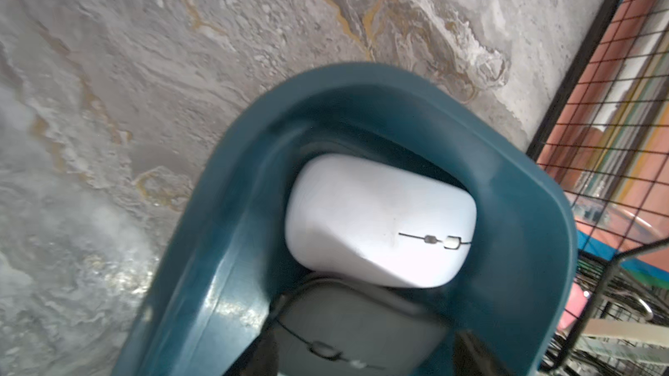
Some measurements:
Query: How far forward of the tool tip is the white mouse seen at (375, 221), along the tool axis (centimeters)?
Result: 4.8 cm more.
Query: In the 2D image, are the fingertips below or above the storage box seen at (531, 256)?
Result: In the 2D image, the fingertips are below the storage box seen at (531, 256).
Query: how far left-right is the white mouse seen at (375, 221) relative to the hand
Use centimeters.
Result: Approximately 0.4 cm to the right.
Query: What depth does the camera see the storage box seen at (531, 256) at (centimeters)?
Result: Maybe 14.4 cm.
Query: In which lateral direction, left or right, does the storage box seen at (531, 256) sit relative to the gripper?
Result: Right for the storage box seen at (531, 256).
